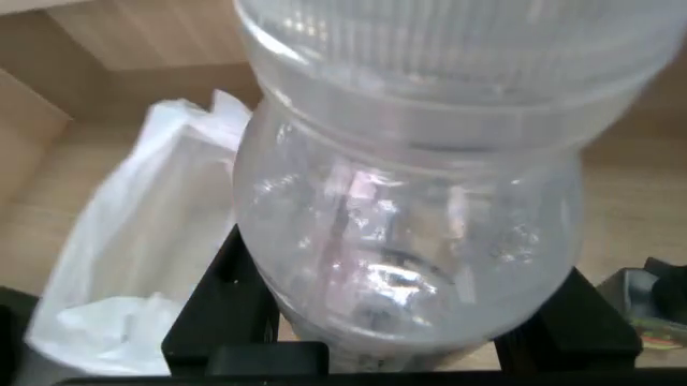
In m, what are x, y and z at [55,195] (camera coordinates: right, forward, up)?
(-0.475, 0.576, -0.010)

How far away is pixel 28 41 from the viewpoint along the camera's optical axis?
2.109 feet

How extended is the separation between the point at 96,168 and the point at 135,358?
0.39 metres

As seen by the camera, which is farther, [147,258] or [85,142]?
[85,142]

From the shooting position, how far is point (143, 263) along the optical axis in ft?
1.39

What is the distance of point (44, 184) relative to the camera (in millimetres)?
595

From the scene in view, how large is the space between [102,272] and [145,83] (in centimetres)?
39.9

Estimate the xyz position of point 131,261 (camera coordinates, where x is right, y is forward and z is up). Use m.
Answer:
(-0.255, 0.421, -0.086)

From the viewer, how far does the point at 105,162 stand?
582mm

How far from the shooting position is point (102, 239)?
1.361ft

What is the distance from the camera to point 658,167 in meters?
0.37

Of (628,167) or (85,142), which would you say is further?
(85,142)

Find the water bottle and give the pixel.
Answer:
(408, 214)

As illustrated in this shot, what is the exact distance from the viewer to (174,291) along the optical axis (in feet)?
1.34

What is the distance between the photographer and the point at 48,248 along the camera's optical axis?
52.5 cm

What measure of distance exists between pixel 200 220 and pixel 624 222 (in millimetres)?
485

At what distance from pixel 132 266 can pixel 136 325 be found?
0.334 feet
